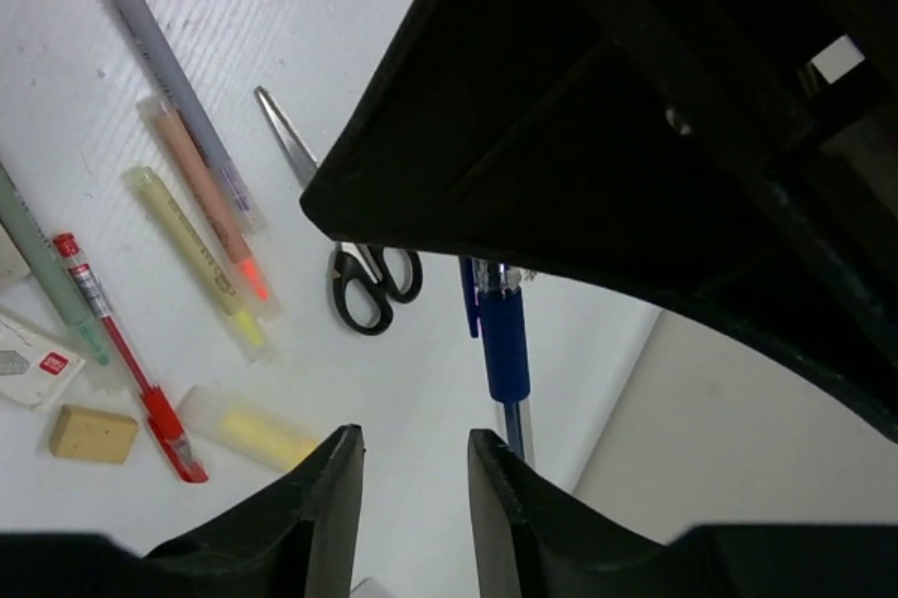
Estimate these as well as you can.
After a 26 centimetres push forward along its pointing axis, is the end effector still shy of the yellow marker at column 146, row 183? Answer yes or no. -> no
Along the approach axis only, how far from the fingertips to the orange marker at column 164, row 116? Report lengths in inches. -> about 6.2 inches
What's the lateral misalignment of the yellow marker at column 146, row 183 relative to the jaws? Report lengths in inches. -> 4.6 inches left
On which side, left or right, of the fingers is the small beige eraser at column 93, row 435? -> left
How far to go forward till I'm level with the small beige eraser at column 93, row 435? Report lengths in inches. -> about 2.6 inches
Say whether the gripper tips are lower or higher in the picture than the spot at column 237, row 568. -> higher
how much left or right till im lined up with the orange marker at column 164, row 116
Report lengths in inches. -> 4.2 inches left
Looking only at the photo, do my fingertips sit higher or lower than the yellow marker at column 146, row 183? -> lower
